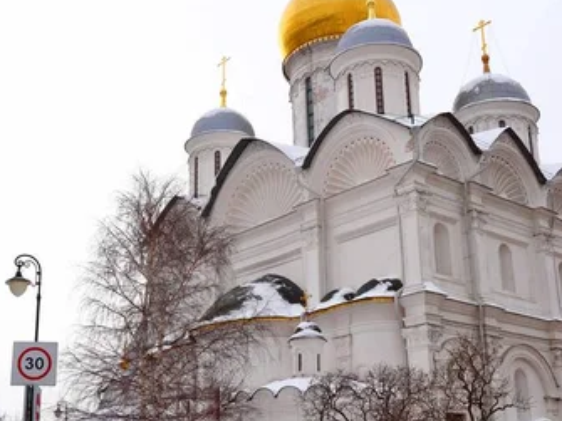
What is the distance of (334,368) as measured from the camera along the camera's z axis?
24244 millimetres

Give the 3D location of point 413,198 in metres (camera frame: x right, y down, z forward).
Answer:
(3.93, -0.35, 24.48)

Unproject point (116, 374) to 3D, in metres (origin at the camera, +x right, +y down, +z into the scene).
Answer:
(-3.46, 3.46, 17.10)

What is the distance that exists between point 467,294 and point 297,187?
22.4ft

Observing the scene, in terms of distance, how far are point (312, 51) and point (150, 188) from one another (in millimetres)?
18345

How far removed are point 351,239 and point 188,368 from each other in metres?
10.5

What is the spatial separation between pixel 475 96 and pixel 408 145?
13.1 metres

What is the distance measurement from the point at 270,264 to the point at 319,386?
9.87 m

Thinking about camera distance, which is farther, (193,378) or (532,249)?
(532,249)

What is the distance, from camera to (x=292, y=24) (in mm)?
36191

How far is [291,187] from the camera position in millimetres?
29072

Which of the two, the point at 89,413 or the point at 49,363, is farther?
the point at 89,413

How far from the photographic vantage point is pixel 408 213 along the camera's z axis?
80.7 feet

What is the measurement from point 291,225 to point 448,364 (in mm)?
9448

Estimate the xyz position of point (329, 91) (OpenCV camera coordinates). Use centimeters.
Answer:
(204, -502, 3473)

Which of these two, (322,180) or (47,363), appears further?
(322,180)

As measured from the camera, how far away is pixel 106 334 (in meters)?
17.6

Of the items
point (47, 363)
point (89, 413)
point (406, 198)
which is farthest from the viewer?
point (406, 198)

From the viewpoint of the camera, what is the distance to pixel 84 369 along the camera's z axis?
56.2 feet

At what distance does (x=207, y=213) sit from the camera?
31.1 metres

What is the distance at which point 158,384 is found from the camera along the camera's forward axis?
53.5ft

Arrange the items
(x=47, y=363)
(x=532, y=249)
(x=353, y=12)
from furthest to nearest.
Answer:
1. (x=353, y=12)
2. (x=532, y=249)
3. (x=47, y=363)

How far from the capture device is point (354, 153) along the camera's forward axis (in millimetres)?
27317
